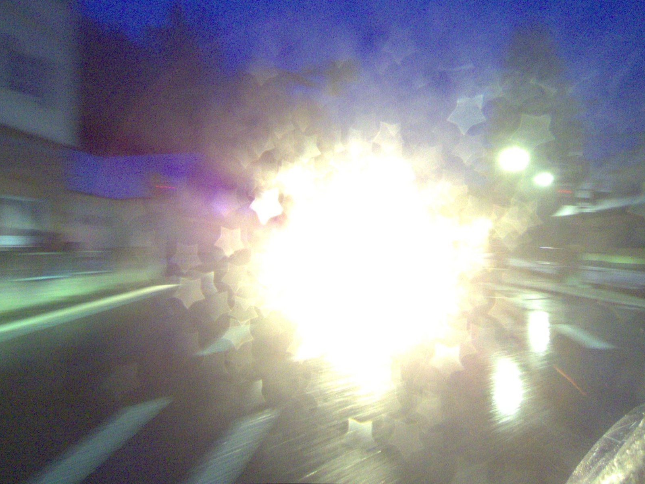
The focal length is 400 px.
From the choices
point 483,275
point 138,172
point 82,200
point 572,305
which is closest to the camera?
point 572,305

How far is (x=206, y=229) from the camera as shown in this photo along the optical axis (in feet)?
99.5

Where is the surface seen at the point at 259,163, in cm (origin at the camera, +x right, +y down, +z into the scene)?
(-825, -973, 5117)

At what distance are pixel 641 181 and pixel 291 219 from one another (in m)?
43.1

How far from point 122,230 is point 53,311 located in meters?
20.1

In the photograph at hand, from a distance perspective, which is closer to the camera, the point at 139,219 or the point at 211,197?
the point at 139,219

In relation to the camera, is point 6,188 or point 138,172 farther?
point 138,172

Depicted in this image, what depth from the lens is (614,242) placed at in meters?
29.0

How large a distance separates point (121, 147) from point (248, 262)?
34.4m

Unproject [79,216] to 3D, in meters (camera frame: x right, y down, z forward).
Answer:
(-13.72, -1.39, 21.60)

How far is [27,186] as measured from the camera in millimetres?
10338

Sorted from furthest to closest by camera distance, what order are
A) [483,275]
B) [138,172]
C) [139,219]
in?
[138,172] > [139,219] > [483,275]

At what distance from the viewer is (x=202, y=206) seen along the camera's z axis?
28.4m

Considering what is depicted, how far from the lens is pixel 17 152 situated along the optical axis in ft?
32.4

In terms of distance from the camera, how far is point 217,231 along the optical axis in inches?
1298

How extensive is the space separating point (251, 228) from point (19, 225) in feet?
121

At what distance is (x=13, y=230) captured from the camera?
9.95 meters

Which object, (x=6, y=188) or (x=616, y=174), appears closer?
(x=6, y=188)

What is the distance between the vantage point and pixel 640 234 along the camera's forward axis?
1037 inches

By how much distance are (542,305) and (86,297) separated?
9655 millimetres

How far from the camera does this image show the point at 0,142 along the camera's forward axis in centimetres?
938

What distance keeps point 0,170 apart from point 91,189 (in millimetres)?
13985

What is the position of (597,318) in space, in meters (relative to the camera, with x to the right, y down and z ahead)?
(5.07, 1.37, 7.83)
